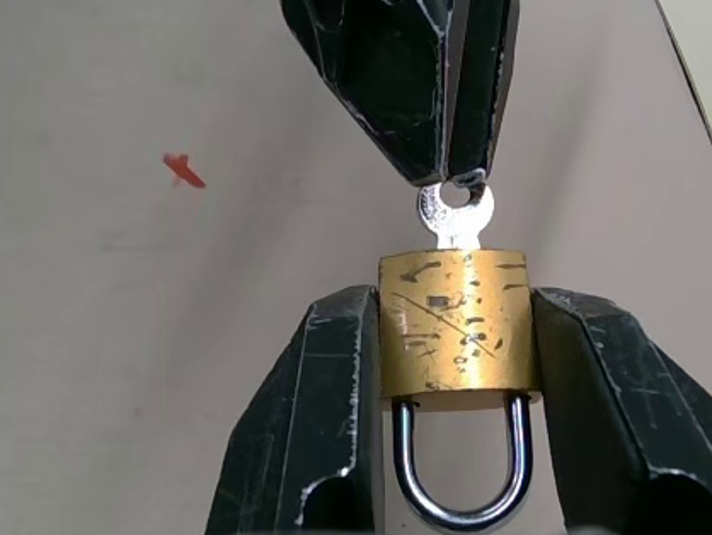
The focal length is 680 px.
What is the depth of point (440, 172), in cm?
10.3
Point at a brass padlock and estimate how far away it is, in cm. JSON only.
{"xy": [455, 327], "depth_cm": 9.4}
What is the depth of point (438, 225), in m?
0.11
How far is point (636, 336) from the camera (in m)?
0.08
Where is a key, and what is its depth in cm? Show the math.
Location: (455, 215)
Edges: (419, 217), (491, 217)
Size in pixels = 491 - 419 = 72 px
True size: about 1.1 cm
Depth = focal length * true size / size in pixels = 680 * 1.1 / 72 = 10.4 cm
